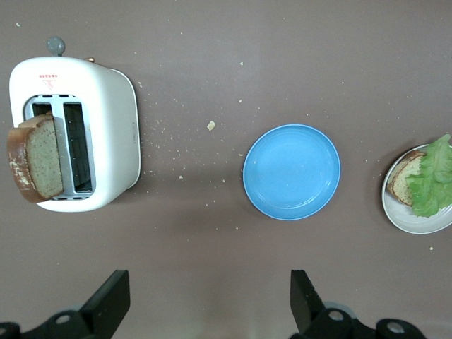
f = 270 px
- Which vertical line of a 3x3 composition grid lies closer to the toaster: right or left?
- Left.
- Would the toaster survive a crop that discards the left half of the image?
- No.
